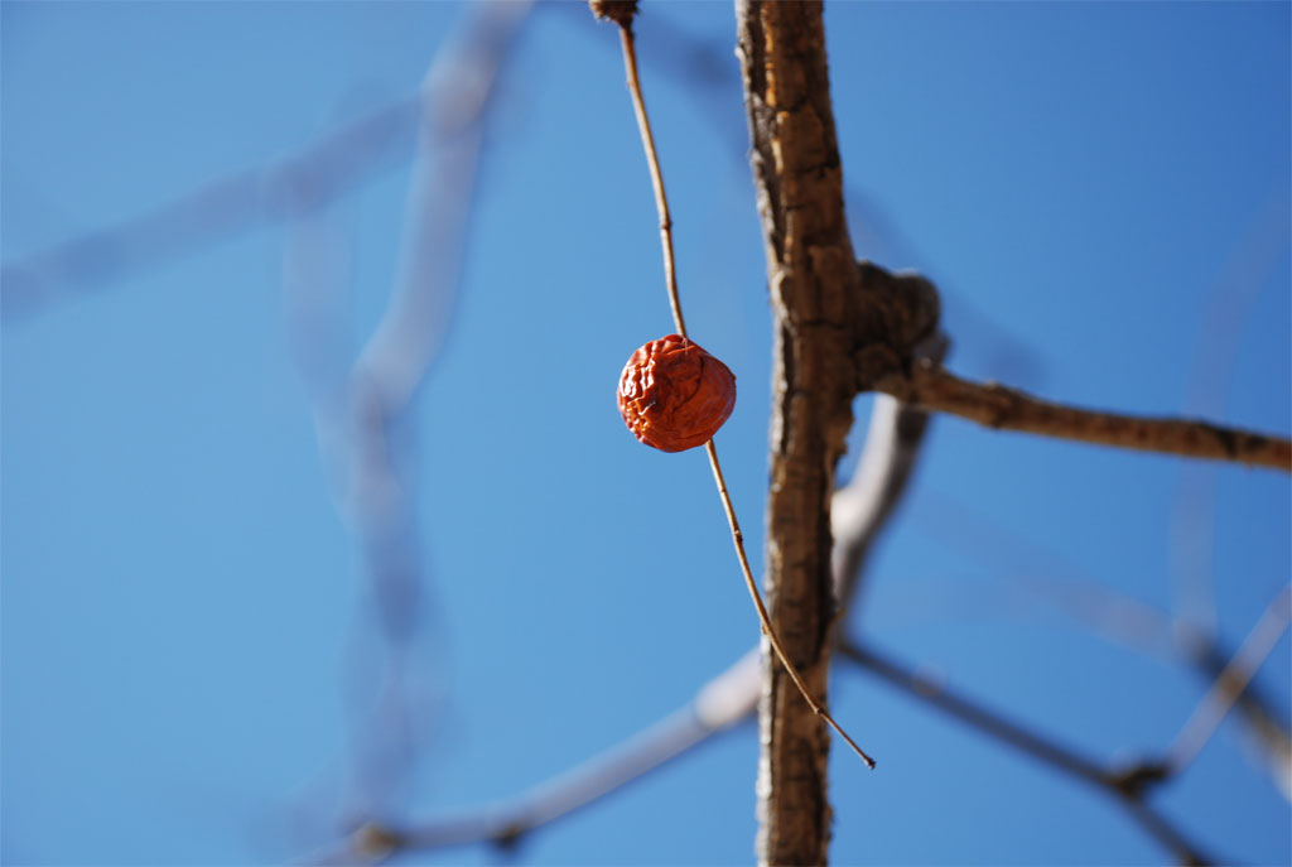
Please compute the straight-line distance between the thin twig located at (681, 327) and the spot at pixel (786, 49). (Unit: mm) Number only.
60
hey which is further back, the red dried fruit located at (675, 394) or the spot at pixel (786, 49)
spot at pixel (786, 49)
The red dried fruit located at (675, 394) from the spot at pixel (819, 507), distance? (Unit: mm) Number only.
53
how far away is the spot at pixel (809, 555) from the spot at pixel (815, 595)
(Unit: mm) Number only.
6
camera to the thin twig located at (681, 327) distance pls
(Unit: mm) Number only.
205
